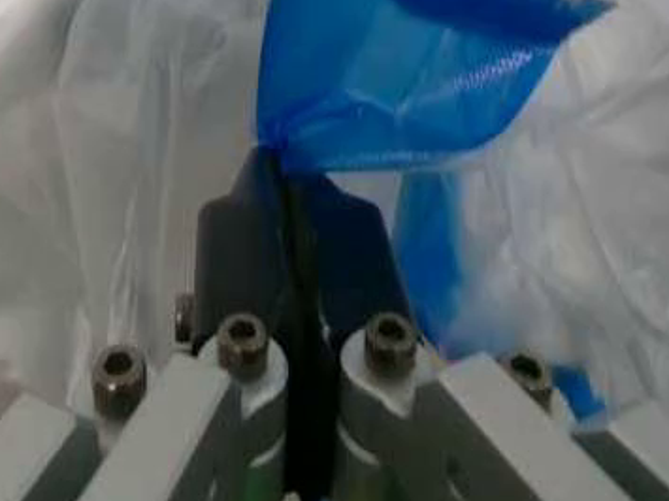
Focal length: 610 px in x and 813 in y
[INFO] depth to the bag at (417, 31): 13 centimeters
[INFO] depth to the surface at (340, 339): 9 centimeters
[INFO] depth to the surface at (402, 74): 13 centimeters
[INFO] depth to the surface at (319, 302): 10 centimeters
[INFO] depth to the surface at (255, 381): 9 centimeters
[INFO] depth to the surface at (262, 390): 9 centimeters
